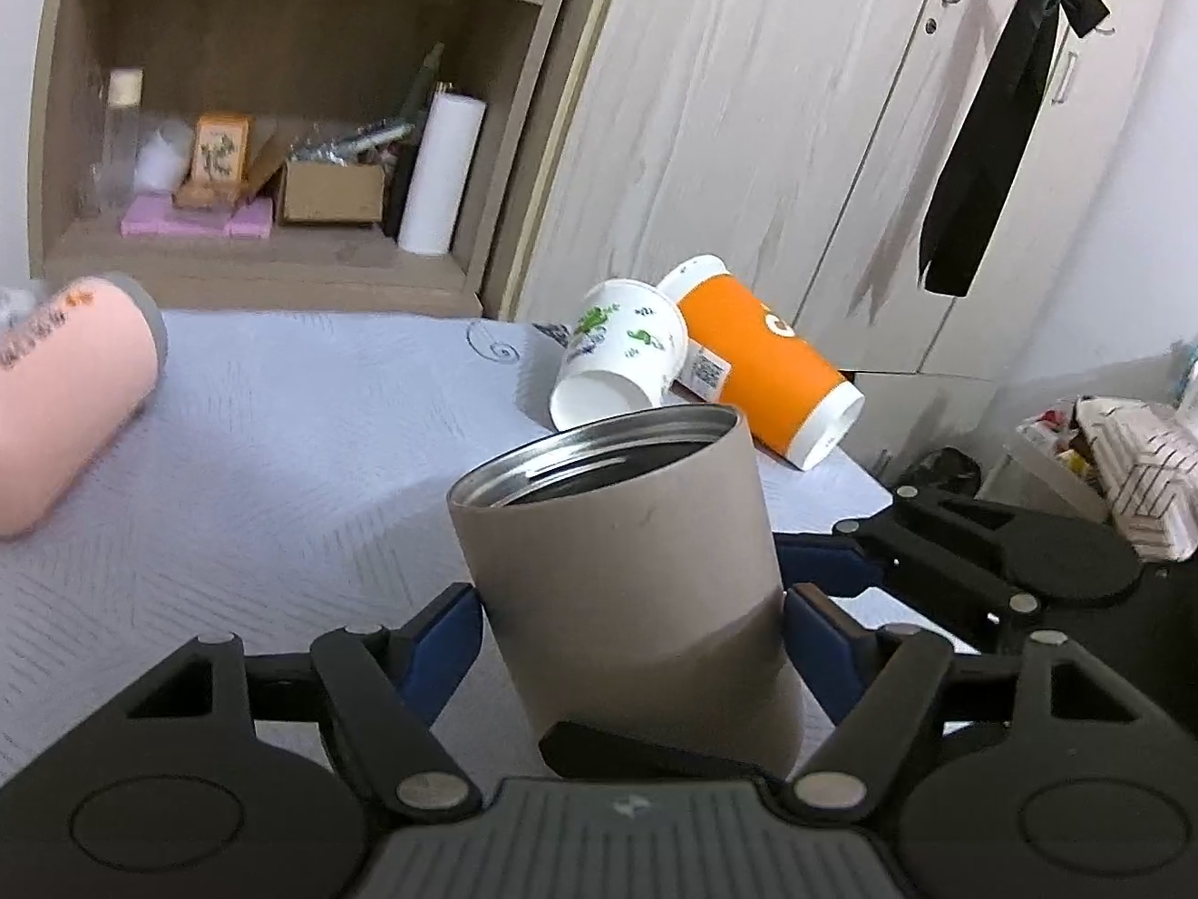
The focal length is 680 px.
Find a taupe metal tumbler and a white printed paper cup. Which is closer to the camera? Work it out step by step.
Taupe metal tumbler: at (619, 566), depth: about 12.3 cm
White printed paper cup: at (619, 357), depth: about 32.9 cm
Comparison: 12.3 < 32.9
Closer: taupe metal tumbler
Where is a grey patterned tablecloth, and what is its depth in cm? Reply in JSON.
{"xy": [275, 457], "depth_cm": 26.3}
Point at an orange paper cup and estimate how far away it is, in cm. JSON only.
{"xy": [755, 376], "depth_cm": 39.8}
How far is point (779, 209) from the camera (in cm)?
75.2
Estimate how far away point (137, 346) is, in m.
0.22
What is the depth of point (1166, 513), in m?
0.52
